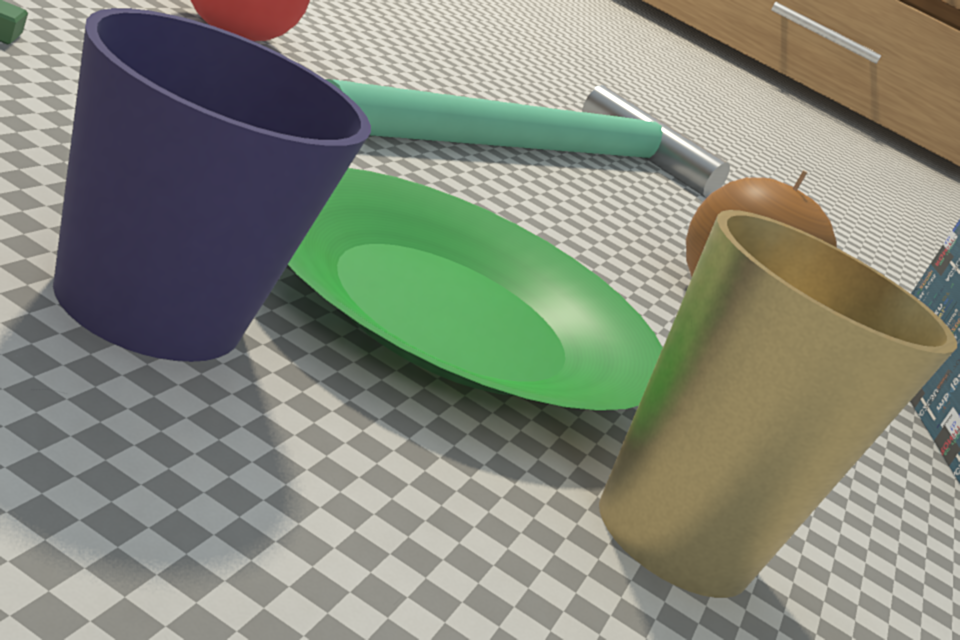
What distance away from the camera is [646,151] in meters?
0.789

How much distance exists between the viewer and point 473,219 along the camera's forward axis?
50.2 centimetres

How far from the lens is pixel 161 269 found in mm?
316

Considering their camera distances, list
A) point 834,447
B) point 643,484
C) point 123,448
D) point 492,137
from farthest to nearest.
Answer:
1. point 492,137
2. point 643,484
3. point 834,447
4. point 123,448

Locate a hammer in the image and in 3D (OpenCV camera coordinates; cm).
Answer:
[541, 128], at (3.5, -11.0, 68.2)

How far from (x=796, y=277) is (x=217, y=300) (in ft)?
0.573

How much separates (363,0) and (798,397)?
25.06 inches

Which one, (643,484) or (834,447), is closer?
(834,447)

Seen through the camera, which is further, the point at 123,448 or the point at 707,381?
the point at 707,381

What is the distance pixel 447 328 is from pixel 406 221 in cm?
7.5

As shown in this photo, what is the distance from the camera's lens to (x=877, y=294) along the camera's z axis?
35.9 cm

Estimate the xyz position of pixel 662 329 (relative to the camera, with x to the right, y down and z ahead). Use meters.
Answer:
(0.081, 0.004, 0.531)

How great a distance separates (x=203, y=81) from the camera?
361mm

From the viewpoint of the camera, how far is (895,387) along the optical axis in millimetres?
312

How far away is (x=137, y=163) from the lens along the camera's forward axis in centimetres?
30.1

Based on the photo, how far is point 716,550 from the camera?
13.30 inches

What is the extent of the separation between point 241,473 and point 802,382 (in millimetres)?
146

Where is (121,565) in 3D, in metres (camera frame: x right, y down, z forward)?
(-0.077, 0.053, 0.256)

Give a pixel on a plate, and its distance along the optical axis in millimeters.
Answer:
[474,296], 460 millimeters
